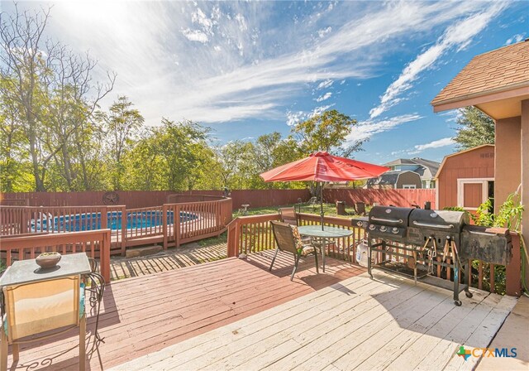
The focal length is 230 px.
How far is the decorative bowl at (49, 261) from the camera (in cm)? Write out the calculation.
Edges: (35, 261), (61, 258)
Actual span ≈ 20.2 cm
Span in the image = √((61 - 35)² + (261 - 258)²) = 26 px
Depth = focal length × actual span / span in the image = 230 × 20.2 / 26 = 178.7 cm
